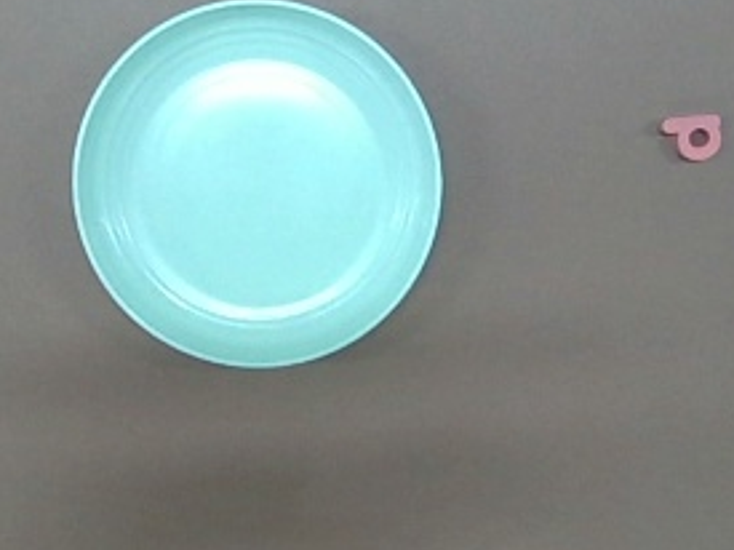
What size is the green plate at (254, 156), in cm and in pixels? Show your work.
Actual size ≈ 19.6 cm
Opposite edges: (256, 1), (256, 367)
Apparent size = 367 - 1 = 366 px
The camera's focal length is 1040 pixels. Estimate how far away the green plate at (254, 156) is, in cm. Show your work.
Depth = focal length * actual size / apparent size = 1040 * 19.6 / 366 = 55.7 cm
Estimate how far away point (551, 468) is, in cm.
60.6
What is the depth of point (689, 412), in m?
0.602
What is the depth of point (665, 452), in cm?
60.5
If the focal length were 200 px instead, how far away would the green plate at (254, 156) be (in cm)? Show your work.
Depth = focal length * actual size / apparent size = 200 * 19.6 / 366 = 10.7 cm
